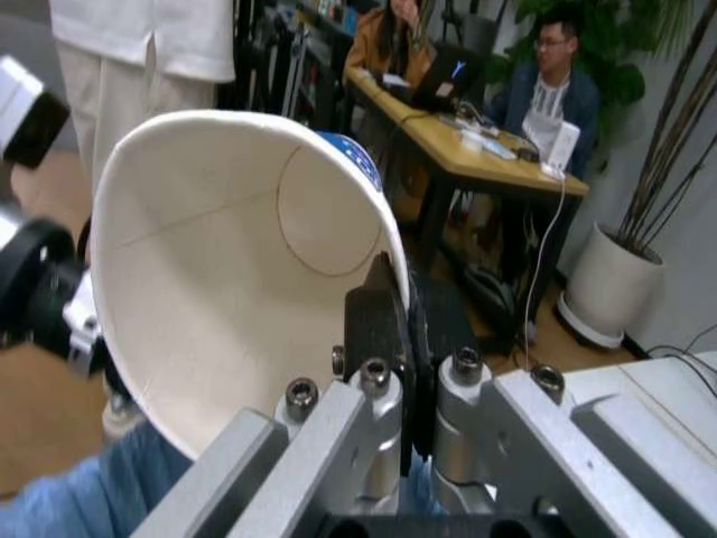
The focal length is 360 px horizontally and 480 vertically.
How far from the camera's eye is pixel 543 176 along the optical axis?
1477mm

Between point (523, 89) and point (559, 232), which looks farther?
point (523, 89)

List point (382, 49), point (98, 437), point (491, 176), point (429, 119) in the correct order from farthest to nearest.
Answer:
point (382, 49), point (429, 119), point (491, 176), point (98, 437)

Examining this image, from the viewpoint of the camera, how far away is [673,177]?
206.1 centimetres

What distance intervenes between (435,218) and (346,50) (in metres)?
1.241

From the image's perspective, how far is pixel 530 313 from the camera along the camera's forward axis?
6.461ft

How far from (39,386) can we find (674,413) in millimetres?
1519

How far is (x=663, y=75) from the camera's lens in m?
2.205

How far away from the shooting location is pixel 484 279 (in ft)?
6.468

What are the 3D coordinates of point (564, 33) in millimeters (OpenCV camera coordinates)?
(1028, -873, 1786)

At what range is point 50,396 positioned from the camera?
1066mm

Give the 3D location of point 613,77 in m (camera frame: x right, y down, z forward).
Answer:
(1.569, -0.872, 2.201)

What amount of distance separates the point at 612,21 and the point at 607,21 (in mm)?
35

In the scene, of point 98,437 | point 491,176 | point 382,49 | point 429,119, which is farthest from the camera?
point 382,49

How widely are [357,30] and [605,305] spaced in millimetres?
1840

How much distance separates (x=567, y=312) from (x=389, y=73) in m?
1.520

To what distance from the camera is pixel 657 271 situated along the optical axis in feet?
6.466

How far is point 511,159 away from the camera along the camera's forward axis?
4.906 feet

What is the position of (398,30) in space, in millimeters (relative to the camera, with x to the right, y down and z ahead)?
(228, -966, 1963)

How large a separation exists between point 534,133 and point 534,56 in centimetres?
44.9

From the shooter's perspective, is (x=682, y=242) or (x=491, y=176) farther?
(x=682, y=242)

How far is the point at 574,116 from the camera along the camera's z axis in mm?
1992
